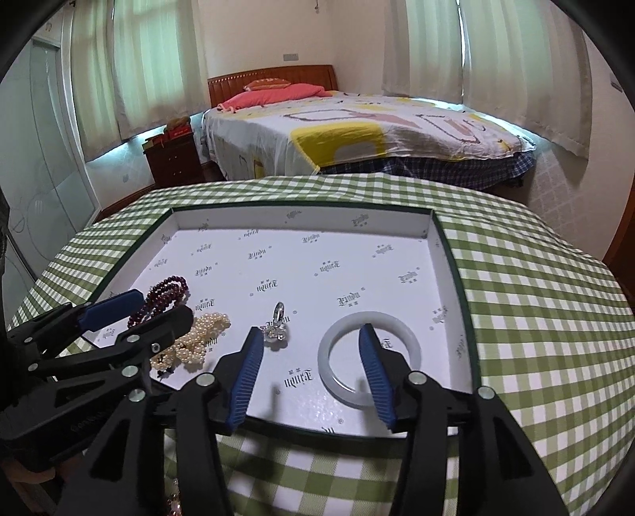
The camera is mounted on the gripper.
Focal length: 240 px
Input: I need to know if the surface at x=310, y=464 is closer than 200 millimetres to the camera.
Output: yes
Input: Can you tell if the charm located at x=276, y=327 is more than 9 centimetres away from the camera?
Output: yes
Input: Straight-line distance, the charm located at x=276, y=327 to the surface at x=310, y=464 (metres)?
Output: 0.098 metres
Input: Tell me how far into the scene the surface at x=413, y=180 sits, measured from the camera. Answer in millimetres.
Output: 387 millimetres
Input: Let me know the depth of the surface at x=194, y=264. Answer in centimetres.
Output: 24.3 centimetres
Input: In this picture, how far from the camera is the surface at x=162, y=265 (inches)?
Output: 9.8 inches
